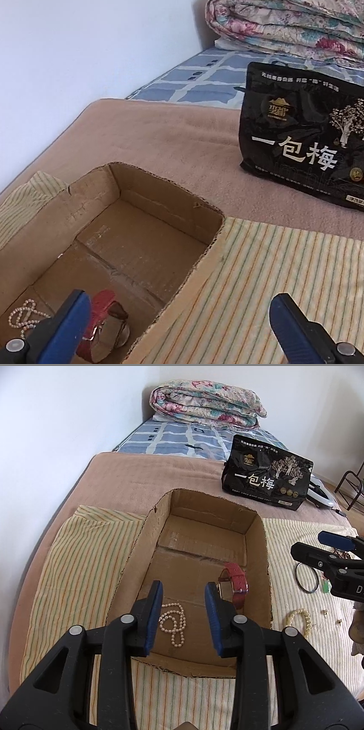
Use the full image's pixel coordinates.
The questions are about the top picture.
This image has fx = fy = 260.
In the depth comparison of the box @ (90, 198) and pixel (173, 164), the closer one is the box @ (90, 198).
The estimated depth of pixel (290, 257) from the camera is 25 cm.
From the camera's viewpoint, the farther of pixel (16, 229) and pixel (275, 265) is pixel (16, 229).
